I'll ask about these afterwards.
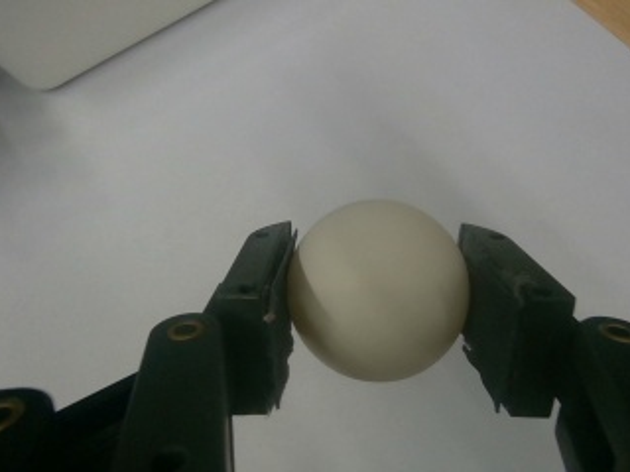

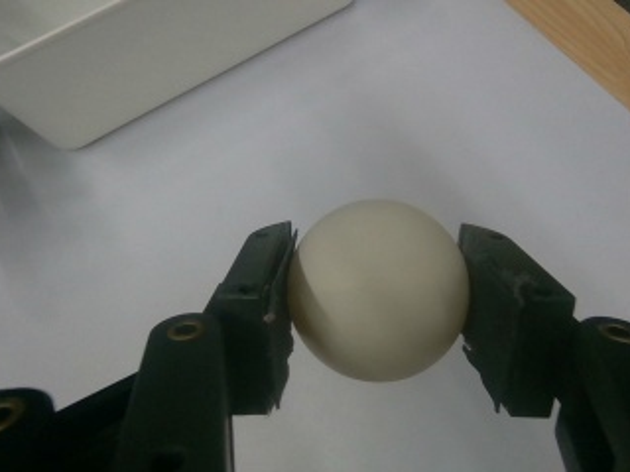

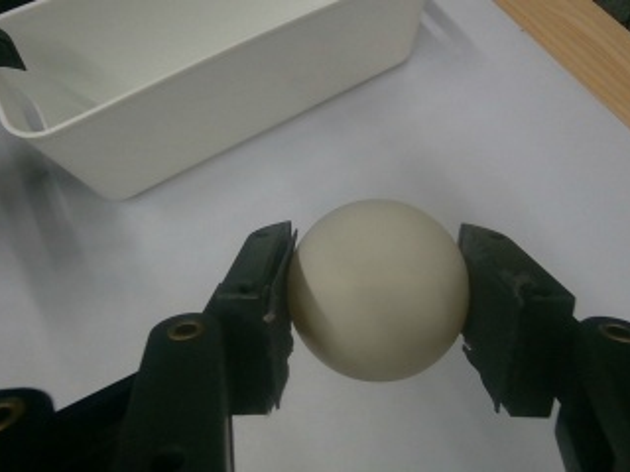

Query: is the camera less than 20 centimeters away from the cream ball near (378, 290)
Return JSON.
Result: {"answer": true}
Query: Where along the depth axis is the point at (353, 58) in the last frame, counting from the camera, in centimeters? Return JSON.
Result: {"answer_cm": 30.2}
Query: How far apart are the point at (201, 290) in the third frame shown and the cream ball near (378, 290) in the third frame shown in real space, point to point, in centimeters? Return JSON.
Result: {"answer_cm": 22.5}
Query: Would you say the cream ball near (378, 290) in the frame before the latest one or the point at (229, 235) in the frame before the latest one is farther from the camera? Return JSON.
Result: {"answer": "point at (229, 235) in the frame before the latest one"}
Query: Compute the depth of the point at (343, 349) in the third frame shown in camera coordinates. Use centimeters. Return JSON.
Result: {"answer_cm": 8.5}
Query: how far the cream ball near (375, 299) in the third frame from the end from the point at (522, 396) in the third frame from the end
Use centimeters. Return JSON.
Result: {"answer_cm": 3.1}
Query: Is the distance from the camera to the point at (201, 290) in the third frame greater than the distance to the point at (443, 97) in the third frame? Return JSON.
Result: {"answer": false}
